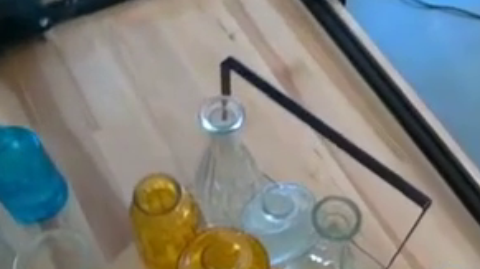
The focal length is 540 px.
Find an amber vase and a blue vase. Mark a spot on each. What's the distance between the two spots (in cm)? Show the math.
Amber vase: pixel (162, 210), depth ≈ 40.0 cm
Blue vase: pixel (12, 167), depth ≈ 47.7 cm
Difference in the image plane ≈ 16.1 cm
Depth difference = 47.7 − 40.0 = 7.7 cm
Total distance = √(difference in the image plane² + depth difference²) = √(16.1² + 7.7²) = 17.8 cm
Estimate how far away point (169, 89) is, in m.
0.64
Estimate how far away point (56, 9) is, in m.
0.66
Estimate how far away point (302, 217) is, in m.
0.44
